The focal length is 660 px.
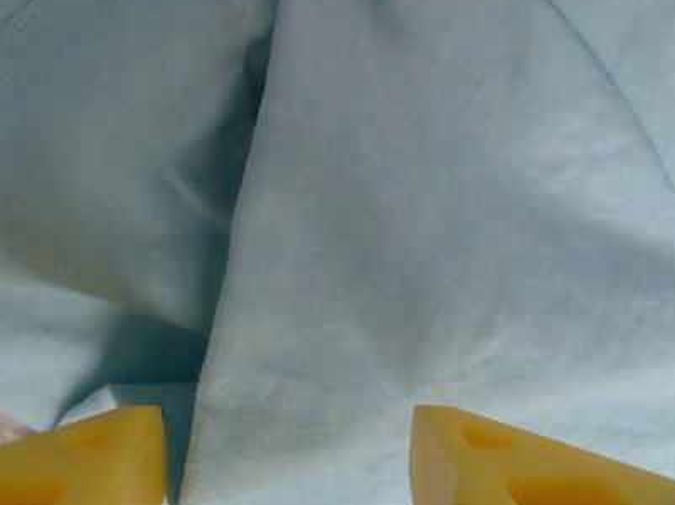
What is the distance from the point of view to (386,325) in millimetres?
127

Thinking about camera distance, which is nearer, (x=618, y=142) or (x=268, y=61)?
(x=268, y=61)

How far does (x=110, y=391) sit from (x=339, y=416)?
1.69 inches

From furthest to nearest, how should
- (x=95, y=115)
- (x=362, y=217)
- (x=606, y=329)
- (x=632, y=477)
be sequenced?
(x=606, y=329) → (x=362, y=217) → (x=95, y=115) → (x=632, y=477)

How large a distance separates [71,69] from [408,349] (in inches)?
3.14

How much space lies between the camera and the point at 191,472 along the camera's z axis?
0.115 m

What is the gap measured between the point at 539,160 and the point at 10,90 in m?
0.093

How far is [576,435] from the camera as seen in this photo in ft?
0.563

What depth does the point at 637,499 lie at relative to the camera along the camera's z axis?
70 mm

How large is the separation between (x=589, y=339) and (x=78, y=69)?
0.116 meters

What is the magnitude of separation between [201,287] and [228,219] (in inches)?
0.53

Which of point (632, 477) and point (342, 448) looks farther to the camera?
point (342, 448)

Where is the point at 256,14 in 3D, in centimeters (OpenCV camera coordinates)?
(-1.2, -3.6, 9.8)

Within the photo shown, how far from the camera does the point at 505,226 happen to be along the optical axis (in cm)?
13.1

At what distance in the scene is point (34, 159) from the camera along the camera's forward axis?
3.73 inches

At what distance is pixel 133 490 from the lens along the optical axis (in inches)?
3.08

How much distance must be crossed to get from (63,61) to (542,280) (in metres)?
0.100

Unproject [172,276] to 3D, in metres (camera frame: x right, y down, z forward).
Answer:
(-0.029, 0.004, 0.113)

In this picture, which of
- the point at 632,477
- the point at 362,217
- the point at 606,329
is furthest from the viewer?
the point at 606,329

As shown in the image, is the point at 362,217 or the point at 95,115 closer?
the point at 95,115

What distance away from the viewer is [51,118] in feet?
0.306

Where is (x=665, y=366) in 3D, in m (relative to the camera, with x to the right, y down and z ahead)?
(0.074, 0.026, 0.160)

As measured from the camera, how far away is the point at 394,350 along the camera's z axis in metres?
0.130
